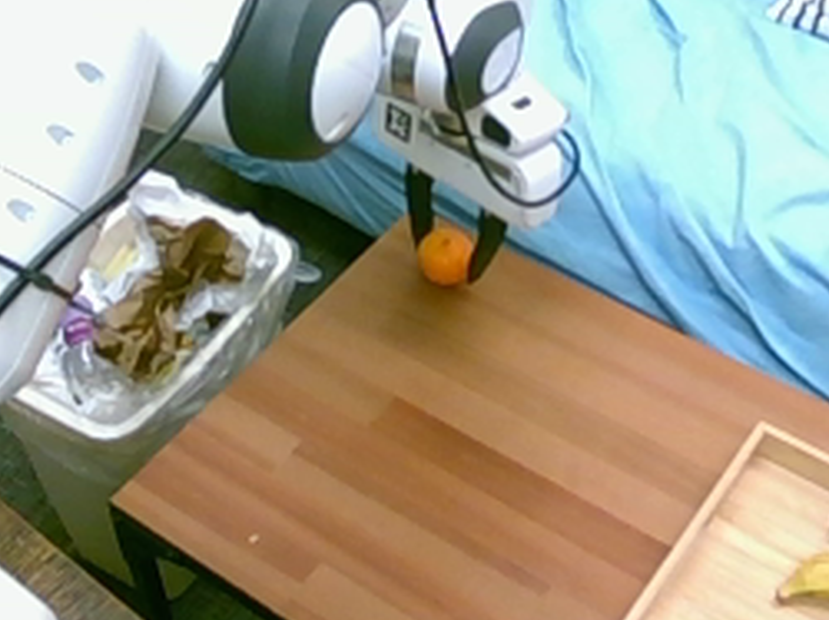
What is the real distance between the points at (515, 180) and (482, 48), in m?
0.174
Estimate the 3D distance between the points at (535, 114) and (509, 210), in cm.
9.2
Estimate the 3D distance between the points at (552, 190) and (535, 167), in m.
0.037
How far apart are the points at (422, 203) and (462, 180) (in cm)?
8.5
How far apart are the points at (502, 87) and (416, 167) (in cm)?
21.3
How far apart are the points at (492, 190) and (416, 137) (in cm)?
9.3
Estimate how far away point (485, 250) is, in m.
1.229
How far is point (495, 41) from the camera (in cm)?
100.3
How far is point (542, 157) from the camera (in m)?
1.131
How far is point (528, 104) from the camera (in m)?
1.127
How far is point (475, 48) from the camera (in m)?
0.994
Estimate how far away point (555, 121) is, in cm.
112.6
